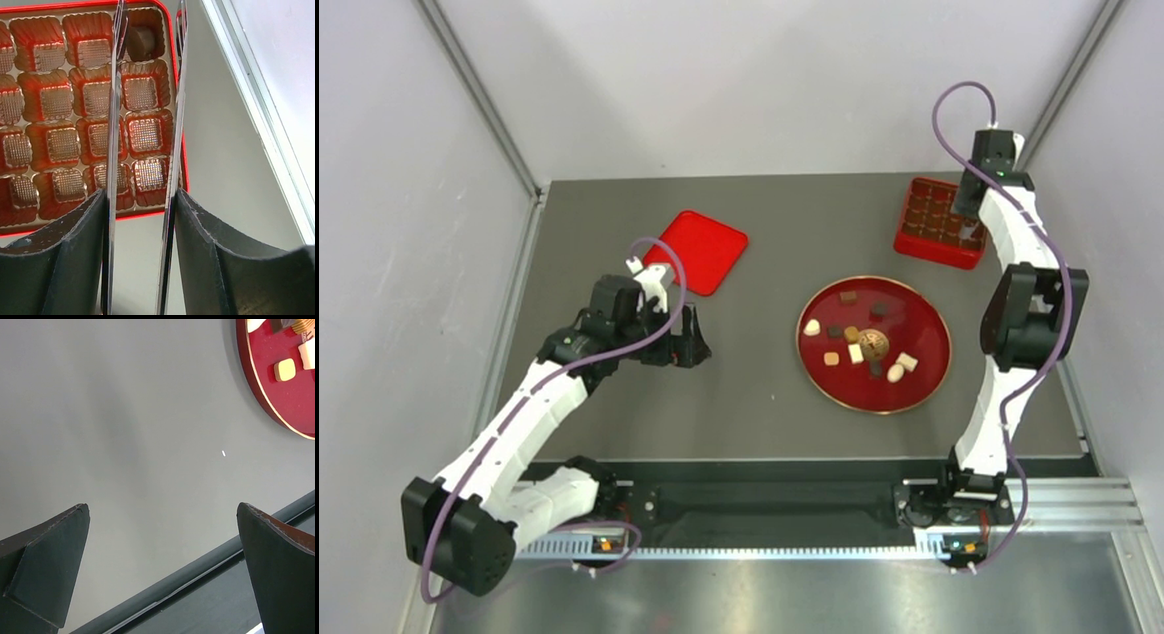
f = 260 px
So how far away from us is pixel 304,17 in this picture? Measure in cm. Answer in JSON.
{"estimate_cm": 23.1}
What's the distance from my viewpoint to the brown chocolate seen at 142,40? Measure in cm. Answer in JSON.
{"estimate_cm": 23.2}
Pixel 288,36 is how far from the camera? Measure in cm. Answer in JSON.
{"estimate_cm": 25.7}
